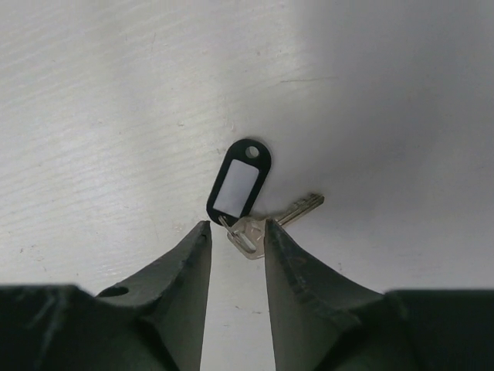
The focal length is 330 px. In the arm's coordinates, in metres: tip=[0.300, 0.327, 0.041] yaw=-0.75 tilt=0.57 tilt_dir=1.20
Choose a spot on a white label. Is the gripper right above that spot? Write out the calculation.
White label: at (238, 186)
Where the gripper would land: (247, 208)
Gap right in the picture: about -0.005 m
Gap up in the picture: about 0.012 m
Picture right, in the arm's axes = (cos(yaw), sin(yaw)) = (cos(-0.75), sin(-0.75)) = (0.732, -0.682)
Picture up, in the arm's axes = (-sin(yaw), cos(yaw)) = (0.682, 0.732)
Move = gap right * picture right + gap up * picture up = -0.005 * (0.732, -0.682) + 0.012 * (0.682, 0.732) = (0.005, 0.012) m
Goal = tip + move = (0.300, 0.327) + (0.005, 0.012) = (0.305, 0.339) m
Length of the move = sqrt(0.005^2 + 0.012^2) = 0.013 m
Lined up (within 0.02 m)? 0.013 < 0.02, so yes
